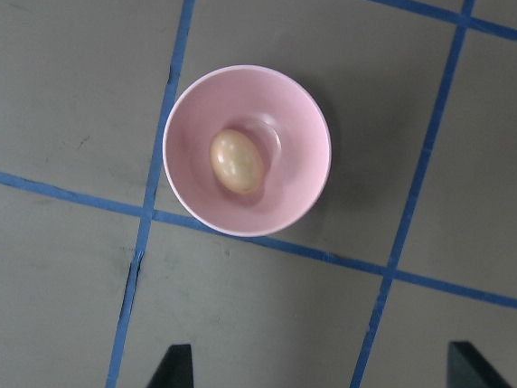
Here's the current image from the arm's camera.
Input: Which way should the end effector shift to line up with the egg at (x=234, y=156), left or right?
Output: left
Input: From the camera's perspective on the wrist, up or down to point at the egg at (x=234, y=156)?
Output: up
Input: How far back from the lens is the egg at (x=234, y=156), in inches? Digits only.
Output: 14.2
